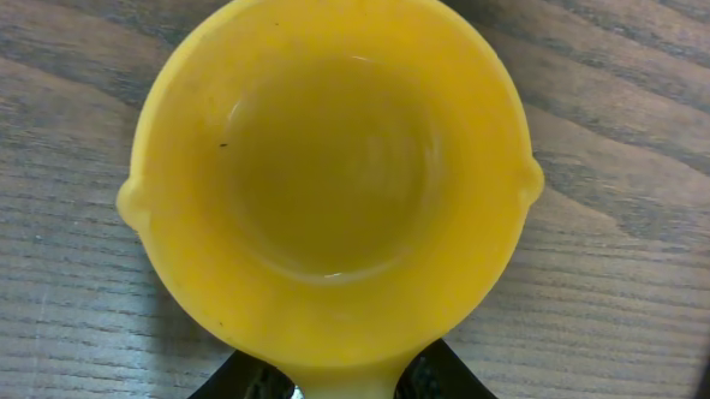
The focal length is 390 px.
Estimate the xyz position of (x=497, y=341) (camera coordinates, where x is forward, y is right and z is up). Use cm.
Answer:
(10.7, 3.9, -3.9)

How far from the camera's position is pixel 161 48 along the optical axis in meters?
0.082

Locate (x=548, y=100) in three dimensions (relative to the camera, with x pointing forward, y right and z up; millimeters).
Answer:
(98, 48, 25)

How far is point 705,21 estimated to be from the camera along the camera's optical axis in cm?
10.2

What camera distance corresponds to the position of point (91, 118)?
0.270ft

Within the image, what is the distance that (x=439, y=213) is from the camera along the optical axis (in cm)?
8.8

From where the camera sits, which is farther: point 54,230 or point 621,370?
point 621,370

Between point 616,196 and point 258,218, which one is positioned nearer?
point 258,218

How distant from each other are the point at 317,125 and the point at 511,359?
8.3 cm

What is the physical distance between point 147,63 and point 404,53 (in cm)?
5.5

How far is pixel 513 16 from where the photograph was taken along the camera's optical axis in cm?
9.4

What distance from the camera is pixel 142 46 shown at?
0.268ft

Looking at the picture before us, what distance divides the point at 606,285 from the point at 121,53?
0.442 feet

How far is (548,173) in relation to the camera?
102 millimetres

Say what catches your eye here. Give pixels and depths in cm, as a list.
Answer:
- bright yellow plastic scoop (332, 186): 8.8 cm

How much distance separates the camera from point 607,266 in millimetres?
109

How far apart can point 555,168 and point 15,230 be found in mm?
129
